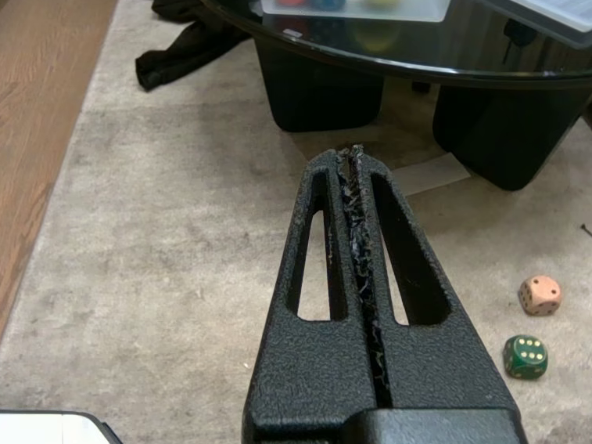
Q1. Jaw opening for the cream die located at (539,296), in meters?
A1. 0.063 m.

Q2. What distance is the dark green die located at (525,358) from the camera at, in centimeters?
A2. 71.6 cm.

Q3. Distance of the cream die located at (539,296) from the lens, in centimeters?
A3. 79.7 cm.

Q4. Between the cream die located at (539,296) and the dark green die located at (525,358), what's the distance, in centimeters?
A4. 12.1 cm.

